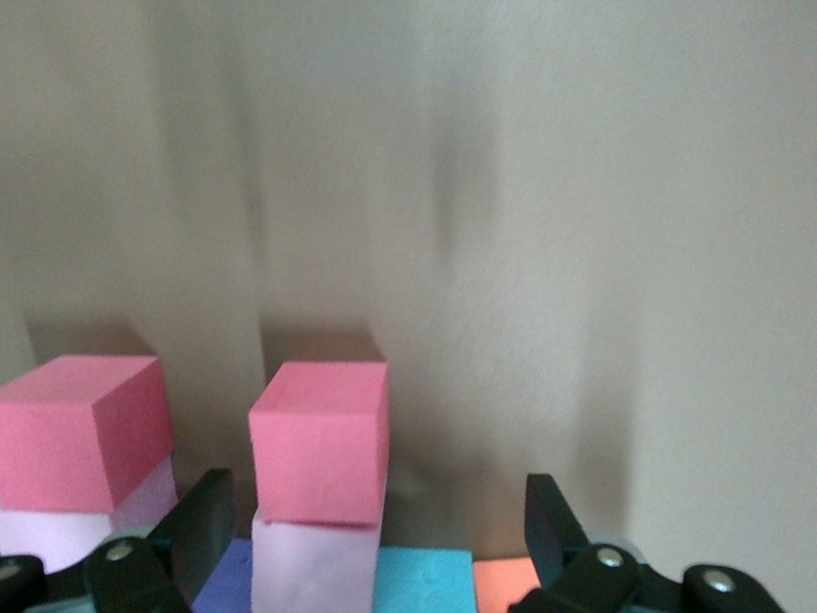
Query: Does nudging the light pink block at (310,568) on its left side, as the camera sees it, move it farther or closer, relative to the orange block at (503,581)?
Result: Closer.
Query: If this photo were rotated 90 degrees counterclockwise, would the orange block at (503,581) end up below or above the light pink block at (310,568)?
Result: Above.
